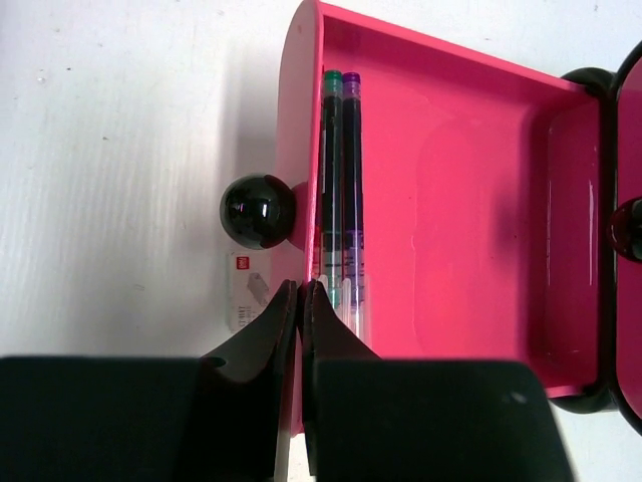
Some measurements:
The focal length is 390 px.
With the gripper opened to 1 centimetre, will the black knob fit between the fingers? -> no
Find the depth of the lowest drawer. [cm] Roughly is fine. Tell me briefly. -> Its depth is about 22 centimetres.
Which is farther away in this picture, the small white eraser or the black knob? Tell me briefly. -> The small white eraser sits farther back.
